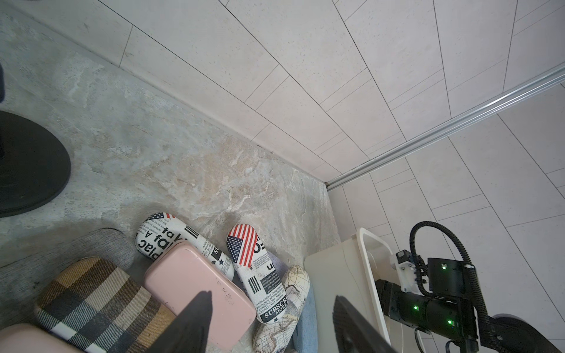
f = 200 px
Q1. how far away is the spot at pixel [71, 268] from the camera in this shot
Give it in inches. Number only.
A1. 7.1

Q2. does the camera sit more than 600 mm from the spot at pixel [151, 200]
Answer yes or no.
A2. No

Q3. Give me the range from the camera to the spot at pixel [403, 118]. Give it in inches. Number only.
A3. 23.4

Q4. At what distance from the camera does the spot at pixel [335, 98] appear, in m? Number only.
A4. 0.502

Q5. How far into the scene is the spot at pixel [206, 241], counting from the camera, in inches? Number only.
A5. 12.1

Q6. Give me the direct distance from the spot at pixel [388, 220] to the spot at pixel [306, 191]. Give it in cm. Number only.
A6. 31.1

